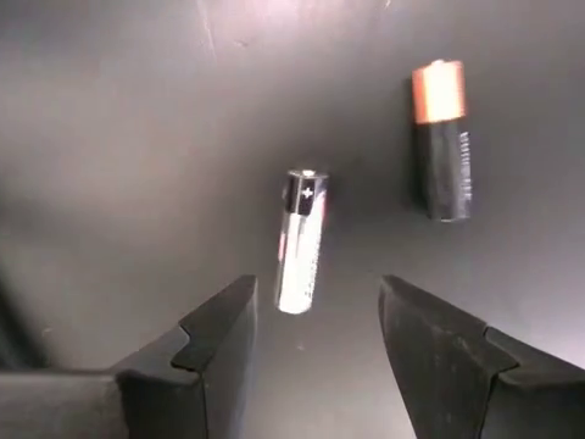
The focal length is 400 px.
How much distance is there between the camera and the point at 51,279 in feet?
0.59

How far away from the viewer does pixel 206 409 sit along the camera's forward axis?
61 mm

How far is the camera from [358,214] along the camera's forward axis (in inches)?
6.13

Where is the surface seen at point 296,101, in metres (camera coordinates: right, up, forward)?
(0.001, 0.043, 0.146)

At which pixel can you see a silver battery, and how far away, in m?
(300,242), 0.160 m

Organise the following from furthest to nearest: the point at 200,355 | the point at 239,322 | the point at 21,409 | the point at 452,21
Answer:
1. the point at 452,21
2. the point at 239,322
3. the point at 200,355
4. the point at 21,409

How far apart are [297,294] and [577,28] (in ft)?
0.44

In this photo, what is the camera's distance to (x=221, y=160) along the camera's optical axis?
0.16 meters

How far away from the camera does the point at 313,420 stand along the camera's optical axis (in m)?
0.19

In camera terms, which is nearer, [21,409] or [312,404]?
[21,409]

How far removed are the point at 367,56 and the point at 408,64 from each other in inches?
0.58

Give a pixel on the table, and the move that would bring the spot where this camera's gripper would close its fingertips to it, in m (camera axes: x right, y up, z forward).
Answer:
(68, 145), offset (-0.100, 0.051, 0.052)

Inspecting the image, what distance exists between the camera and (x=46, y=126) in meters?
0.16

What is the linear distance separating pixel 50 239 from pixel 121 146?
0.06 meters

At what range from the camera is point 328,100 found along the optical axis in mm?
146

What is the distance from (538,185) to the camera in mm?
145

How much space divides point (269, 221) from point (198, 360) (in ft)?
0.34

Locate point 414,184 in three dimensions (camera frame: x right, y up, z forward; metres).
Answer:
(0.046, 0.013, 0.149)

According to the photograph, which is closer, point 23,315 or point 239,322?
point 239,322
